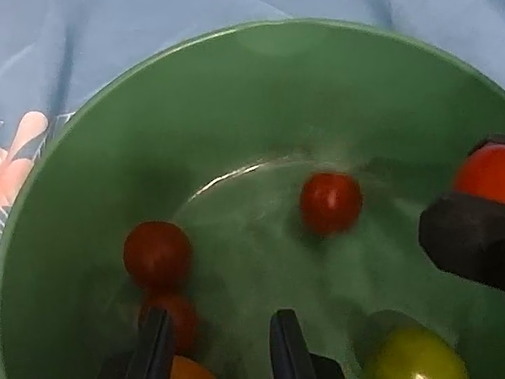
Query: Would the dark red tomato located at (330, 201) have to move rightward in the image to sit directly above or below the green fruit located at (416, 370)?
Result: Yes
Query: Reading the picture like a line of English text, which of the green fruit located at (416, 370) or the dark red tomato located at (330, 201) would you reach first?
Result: The dark red tomato
